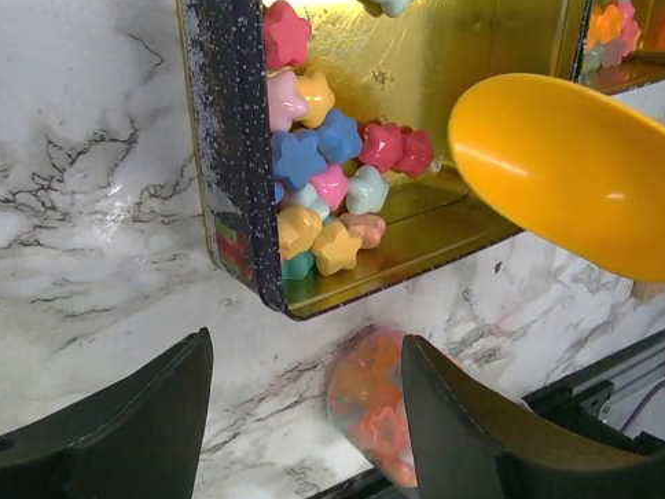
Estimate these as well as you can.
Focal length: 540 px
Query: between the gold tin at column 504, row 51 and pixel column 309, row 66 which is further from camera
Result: gold tin at column 504, row 51
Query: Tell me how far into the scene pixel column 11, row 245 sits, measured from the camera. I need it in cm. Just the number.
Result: 18.1
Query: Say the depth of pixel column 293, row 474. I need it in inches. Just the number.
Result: 12.5
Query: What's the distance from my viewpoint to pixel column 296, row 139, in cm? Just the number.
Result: 20.3
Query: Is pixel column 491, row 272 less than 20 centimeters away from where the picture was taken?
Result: nope
